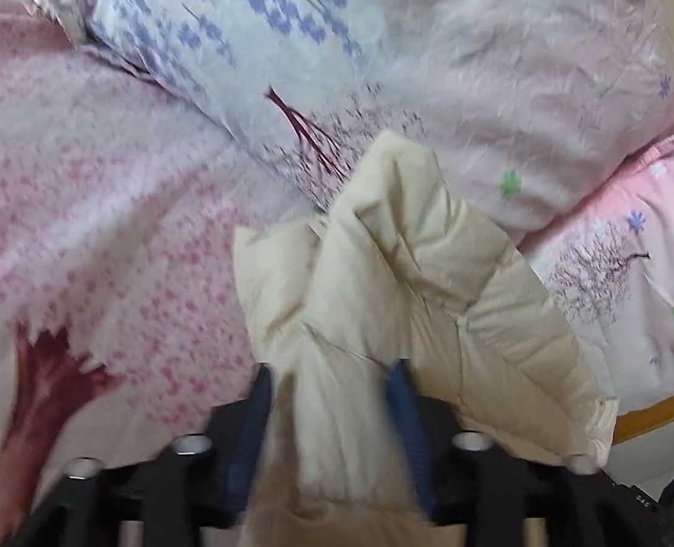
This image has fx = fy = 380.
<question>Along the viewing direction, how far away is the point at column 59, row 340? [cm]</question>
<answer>about 11.4 cm</answer>
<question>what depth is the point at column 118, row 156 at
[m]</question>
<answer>about 0.167 m</answer>
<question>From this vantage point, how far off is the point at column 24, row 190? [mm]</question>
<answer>about 121 mm</answer>
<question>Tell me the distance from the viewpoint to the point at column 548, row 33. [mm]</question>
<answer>about 183 mm</answer>
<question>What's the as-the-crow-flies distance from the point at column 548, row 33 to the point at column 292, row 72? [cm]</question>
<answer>about 17.0 cm</answer>
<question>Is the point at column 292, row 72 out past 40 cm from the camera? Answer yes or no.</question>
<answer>no</answer>
